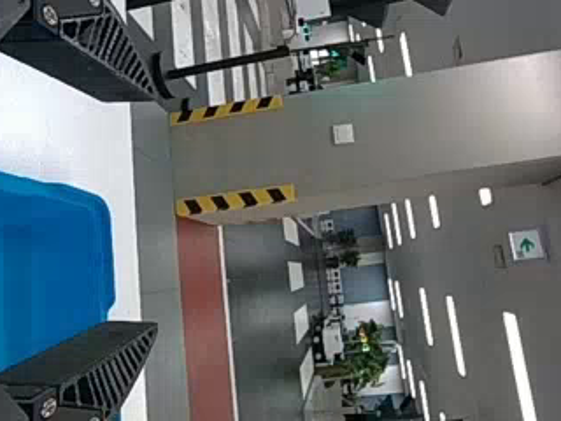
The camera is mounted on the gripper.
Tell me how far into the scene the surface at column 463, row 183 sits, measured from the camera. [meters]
The depth is 2.65 metres.
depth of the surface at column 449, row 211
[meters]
About 5.49 metres.
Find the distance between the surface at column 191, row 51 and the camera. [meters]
3.30 metres, roughly.
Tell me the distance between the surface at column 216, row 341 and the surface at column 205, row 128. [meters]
Best guess: 1.69 metres.
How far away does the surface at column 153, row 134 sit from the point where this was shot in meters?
It's roughly 2.41 metres from the lens.
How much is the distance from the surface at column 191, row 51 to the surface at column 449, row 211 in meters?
roughly 4.16 metres
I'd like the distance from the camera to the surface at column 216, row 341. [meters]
The depth is 3.11 metres.
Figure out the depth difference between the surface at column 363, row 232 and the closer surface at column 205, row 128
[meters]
Looks like 6.80 metres.
